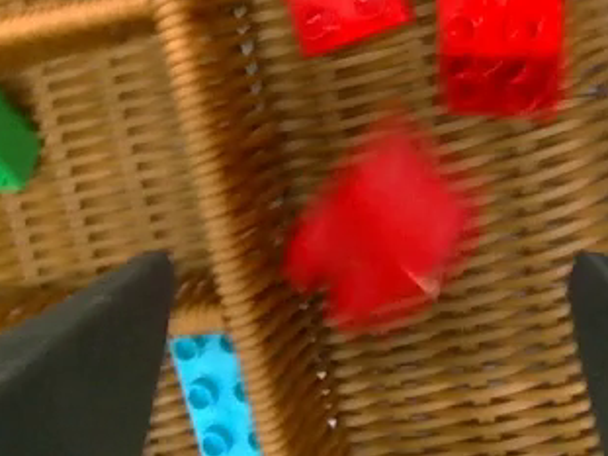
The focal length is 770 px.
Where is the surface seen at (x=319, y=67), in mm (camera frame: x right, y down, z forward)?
(5, -49, 233)

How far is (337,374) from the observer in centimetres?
25.5

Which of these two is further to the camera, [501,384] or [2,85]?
[2,85]

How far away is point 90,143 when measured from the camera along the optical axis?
26.6 centimetres

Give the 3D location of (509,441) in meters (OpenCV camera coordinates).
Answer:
(0.065, 0.067, 0.243)

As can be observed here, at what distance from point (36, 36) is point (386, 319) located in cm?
13.1

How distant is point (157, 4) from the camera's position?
188 mm

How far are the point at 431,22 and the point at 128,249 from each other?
0.128m

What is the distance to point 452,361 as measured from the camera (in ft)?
0.797

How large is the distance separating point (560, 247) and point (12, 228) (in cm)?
18.8

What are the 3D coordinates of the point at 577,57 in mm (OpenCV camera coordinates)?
(78, -48, 209)

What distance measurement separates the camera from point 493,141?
0.222 m

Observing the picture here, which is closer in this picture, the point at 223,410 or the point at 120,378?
the point at 120,378

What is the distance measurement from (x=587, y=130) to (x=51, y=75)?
0.175 m

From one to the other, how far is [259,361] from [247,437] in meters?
0.053

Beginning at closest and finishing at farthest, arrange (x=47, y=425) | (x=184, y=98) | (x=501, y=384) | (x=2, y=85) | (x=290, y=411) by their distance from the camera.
1. (x=47, y=425)
2. (x=184, y=98)
3. (x=290, y=411)
4. (x=501, y=384)
5. (x=2, y=85)

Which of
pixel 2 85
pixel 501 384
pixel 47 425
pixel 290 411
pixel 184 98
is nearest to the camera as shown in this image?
pixel 47 425

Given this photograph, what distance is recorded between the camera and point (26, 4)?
261mm

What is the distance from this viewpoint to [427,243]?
0.199 metres

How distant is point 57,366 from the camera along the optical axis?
0.100 meters

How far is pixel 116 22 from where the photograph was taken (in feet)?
0.657

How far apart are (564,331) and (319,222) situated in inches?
3.26
